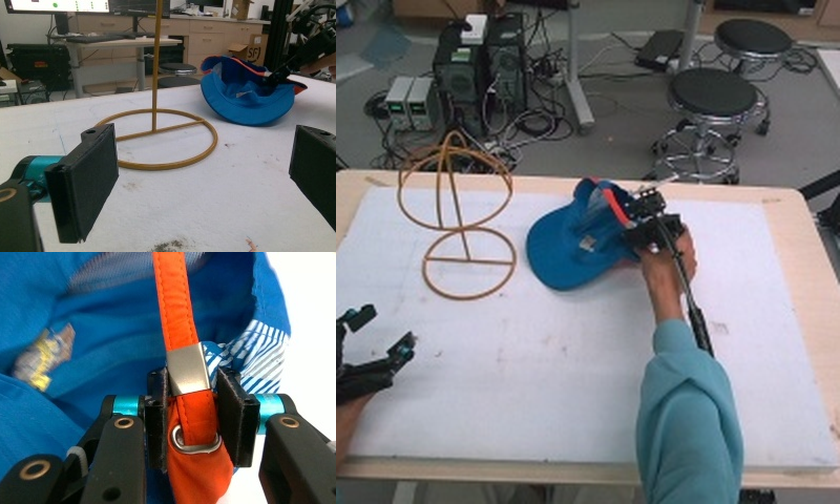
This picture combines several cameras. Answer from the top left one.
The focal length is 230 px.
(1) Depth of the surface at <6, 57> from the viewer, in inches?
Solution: 96.3 in.
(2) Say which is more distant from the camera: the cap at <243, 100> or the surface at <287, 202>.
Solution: The cap at <243, 100>.
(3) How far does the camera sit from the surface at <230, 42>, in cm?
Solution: 317.6 cm.
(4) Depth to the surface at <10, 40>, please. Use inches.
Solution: 105.1 in.
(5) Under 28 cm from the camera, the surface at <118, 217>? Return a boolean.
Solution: True
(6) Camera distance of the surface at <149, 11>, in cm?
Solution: 187.6 cm.
